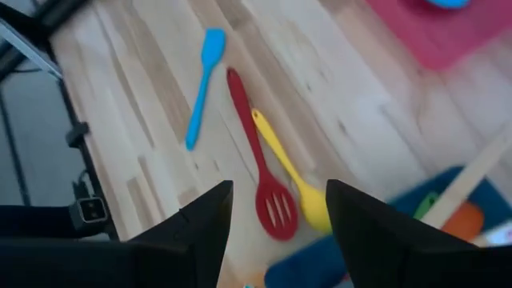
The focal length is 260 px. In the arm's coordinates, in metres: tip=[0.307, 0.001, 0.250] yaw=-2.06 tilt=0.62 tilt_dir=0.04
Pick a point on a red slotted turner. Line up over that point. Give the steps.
Red slotted turner: pixel (276, 209)
Going straight down, the gripper lands at: (328, 188)
Offset right in the image ~ -0.073 m
Offset up in the image ~ -0.030 m
Image right, in the arm's axes = (cos(yaw), sin(yaw)) = (cos(-2.06), sin(-2.06)) = (-0.470, -0.883)
Image up, in the arm's axes = (-sin(yaw), cos(yaw)) = (0.883, -0.470)
Move = offset right * image right + offset up * image up = -0.073 * (-0.470, -0.883) + (-0.030) * (0.883, -0.470) = (0.008, 0.079) m
New position = tip + move = (0.307, 0.001) + (0.008, 0.079) = (0.315, 0.080) m
Length of the move = sqrt(0.008**2 + 0.079**2) = 0.079 m
Lined up before moving (within 0.02 m)? 0.079 >= 0.02, so no
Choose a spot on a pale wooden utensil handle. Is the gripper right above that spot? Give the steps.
Pale wooden utensil handle: pixel (458, 192)
Going straight down, the gripper lands at: (328, 188)
Offset right in the image ~ 0.126 m
Offset up in the image ~ -0.003 m
Image right, in the arm's axes = (cos(yaw), sin(yaw)) = (cos(-2.06), sin(-2.06)) = (-0.470, -0.883)
Image up, in the arm's axes = (-sin(yaw), cos(yaw)) = (0.883, -0.470)
Move = offset right * image right + offset up * image up = 0.126 * (-0.470, -0.883) + (-0.003) * (0.883, -0.470) = (-0.062, -0.110) m
New position = tip + move = (0.307, 0.001) + (-0.062, -0.110) = (0.245, -0.109) m
Length of the move = sqrt((-0.062)**2 + (-0.110)**2) = 0.126 m
Lined up (within 0.02 m)? 0.126 >= 0.02, so no
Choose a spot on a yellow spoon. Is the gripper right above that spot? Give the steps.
Yellow spoon: pixel (314, 206)
Going straight down, the gripper lands at: (328, 188)
Offset right in the image ~ -0.020 m
Offset up in the image ~ -0.024 m
Image right, in the arm's axes = (cos(yaw), sin(yaw)) = (cos(-2.06), sin(-2.06)) = (-0.470, -0.883)
Image up, in the arm's axes = (-sin(yaw), cos(yaw)) = (0.883, -0.470)
Move = offset right * image right + offset up * image up = -0.020 * (-0.470, -0.883) + (-0.024) * (0.883, -0.470) = (-0.012, 0.029) m
New position = tip + move = (0.307, 0.001) + (-0.012, 0.029) = (0.295, 0.030) m
Length of the move = sqrt((-0.012)**2 + 0.029**2) = 0.031 m
Lined up (within 0.02 m)? 0.031 >= 0.02, so no
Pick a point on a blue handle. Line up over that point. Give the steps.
Blue handle: pixel (194, 124)
Going straight down, the gripper lands at: (328, 188)
Offset right in the image ~ -0.211 m
Offset up in the image ~ 0.103 m
Image right, in the arm's axes = (cos(yaw), sin(yaw)) = (cos(-2.06), sin(-2.06)) = (-0.470, -0.883)
Image up, in the arm's axes = (-sin(yaw), cos(yaw)) = (0.883, -0.470)
Move = offset right * image right + offset up * image up = -0.211 * (-0.470, -0.883) + 0.103 * (0.883, -0.470) = (0.190, 0.138) m
New position = tip + move = (0.307, 0.001) + (0.190, 0.138) = (0.497, 0.139) m
Length of the move = sqrt(0.190**2 + 0.138**2) = 0.235 m
Lined up before moving (within 0.02 m)? 0.235 >= 0.02, so no
